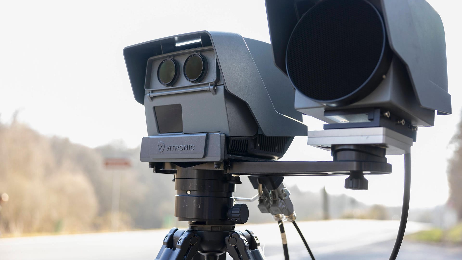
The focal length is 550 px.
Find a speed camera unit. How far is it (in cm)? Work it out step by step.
Pixel: (212, 99)
Endpoints: (129, 75), (305, 126)
Apparent span = √((305 − 129)² + (126 − 75)²) = 183 px
Physical span ≈ 35.5 cm
Depth = focal length × physical span / apparent span = 550 × 35.5 / 183 = 106.7 cm
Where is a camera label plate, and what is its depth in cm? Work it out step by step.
Pixel: (183, 147)
Endpoints: (141, 150), (223, 146)
Apparent span = √((223 − 141)² + (150 − 146)²) = 82 px
Physical span ≈ 15.5 cm
Depth = focal length × physical span / apparent span = 550 × 15.5 / 82 = 104.0 cm
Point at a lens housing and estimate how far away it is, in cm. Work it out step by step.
Pixel: (195, 68)
Endpoints: (191, 82), (198, 53)
Apparent span = √((198 − 191)² + (82 − 53)²) = 30 px
Physical span ≈ 5.6 cm
Depth = focal length × physical span / apparent span = 550 × 5.6 / 30 = 102.7 cm
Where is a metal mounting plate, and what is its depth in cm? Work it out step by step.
Pixel: (298, 168)
Endpoints: (160, 172), (391, 168)
Apparent span = √((391 − 160)² + (172 − 168)²) = 231 px
Physical span ≈ 40.4 cm
Depth = focal length × physical span / apparent span = 550 × 40.4 / 231 = 96.2 cm
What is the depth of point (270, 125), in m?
1.08
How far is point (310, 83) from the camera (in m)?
0.89
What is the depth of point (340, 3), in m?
0.87
